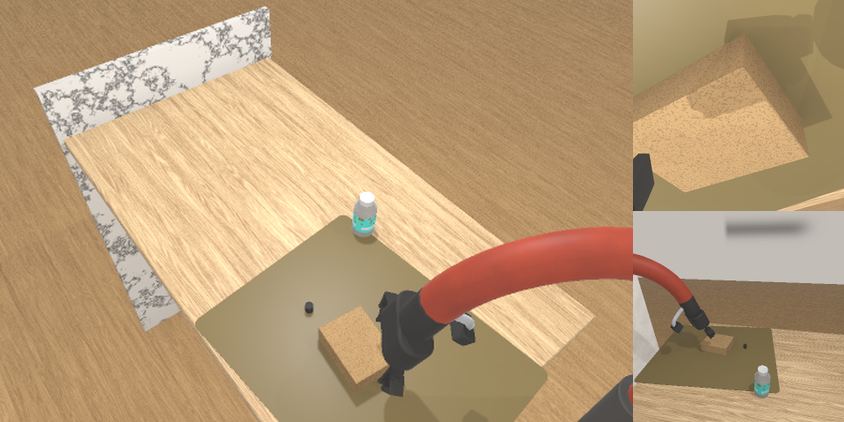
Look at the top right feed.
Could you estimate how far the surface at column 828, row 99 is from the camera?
The distance from the camera to the surface at column 828, row 99 is 0.183m.
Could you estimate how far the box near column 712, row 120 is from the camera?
The distance from the camera to the box near column 712, row 120 is 0.150m.
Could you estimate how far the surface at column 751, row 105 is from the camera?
The distance from the camera to the surface at column 751, row 105 is 0.139m.
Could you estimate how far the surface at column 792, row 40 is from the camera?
The distance from the camera to the surface at column 792, row 40 is 0.151m.
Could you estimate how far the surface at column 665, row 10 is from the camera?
The distance from the camera to the surface at column 665, row 10 is 0.141m.
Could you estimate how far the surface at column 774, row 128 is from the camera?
The distance from the camera to the surface at column 774, row 128 is 0.151m.
